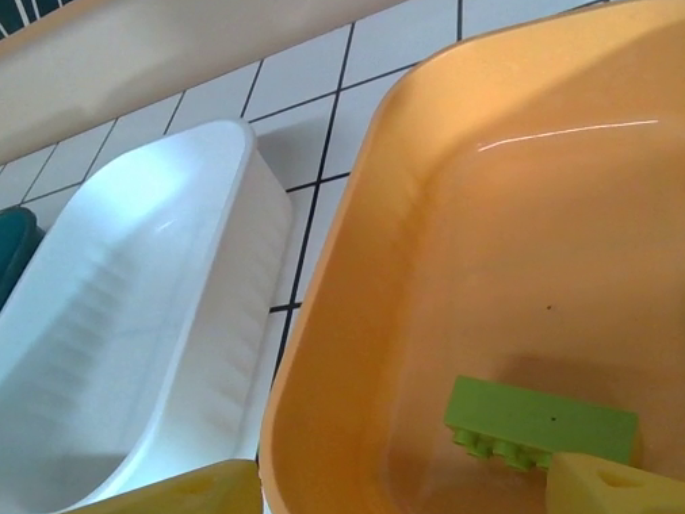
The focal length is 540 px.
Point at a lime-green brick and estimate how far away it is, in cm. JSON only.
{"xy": [523, 425], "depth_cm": 18.2}
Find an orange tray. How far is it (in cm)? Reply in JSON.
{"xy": [569, 218], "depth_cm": 25.7}
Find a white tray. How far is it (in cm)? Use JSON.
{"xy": [106, 384], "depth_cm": 33.8}
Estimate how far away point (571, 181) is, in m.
0.27
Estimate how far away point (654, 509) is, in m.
0.07
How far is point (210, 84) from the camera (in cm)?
53.2
